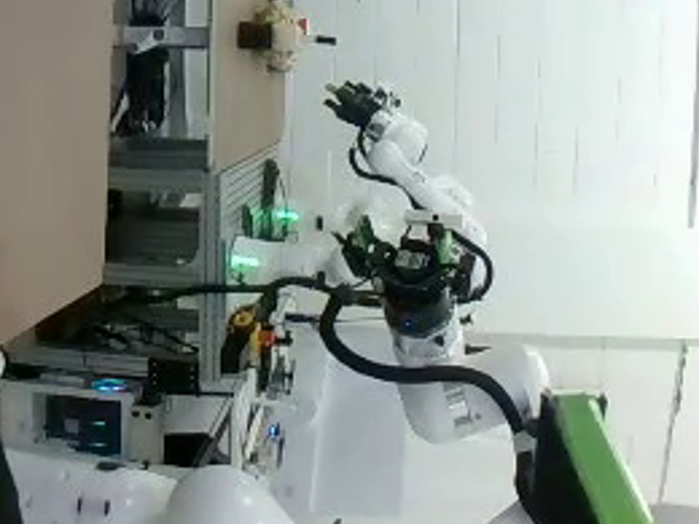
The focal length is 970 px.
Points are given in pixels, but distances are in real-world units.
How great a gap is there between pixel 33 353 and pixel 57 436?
0.400 meters

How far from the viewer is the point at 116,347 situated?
9.667ft

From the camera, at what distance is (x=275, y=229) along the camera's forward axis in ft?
10.396

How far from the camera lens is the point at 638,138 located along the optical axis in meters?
4.316

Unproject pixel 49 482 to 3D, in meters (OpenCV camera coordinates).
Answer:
(-0.312, 0.238, 0.979)

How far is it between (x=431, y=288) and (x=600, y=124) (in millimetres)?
3470

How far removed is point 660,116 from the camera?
14.062 ft

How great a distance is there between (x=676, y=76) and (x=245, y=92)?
2.291 meters

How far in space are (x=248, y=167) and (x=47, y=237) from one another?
203.7 cm

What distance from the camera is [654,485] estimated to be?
4563 mm

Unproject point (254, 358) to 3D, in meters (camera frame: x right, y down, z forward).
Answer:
(-0.284, 0.295, 2.917)

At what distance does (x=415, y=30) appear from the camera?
4.369 metres

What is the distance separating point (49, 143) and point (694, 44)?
386.5cm

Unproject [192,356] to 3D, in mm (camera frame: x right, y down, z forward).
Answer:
(-466, 286, 2870)

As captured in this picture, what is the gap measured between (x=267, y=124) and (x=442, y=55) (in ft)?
4.713

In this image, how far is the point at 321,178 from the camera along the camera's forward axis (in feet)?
14.768

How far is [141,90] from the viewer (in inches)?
152.20

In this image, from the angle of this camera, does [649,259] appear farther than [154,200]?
Yes

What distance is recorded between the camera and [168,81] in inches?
158.17
